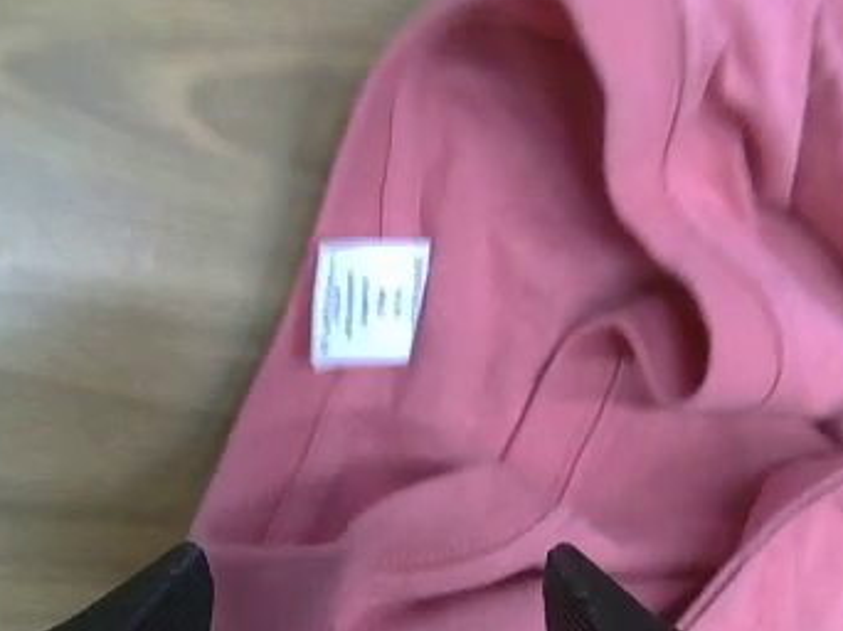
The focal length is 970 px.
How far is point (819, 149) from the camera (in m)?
0.23
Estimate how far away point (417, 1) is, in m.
0.21
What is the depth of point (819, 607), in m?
0.24
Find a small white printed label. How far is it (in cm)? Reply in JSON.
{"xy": [370, 284], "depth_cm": 20.4}
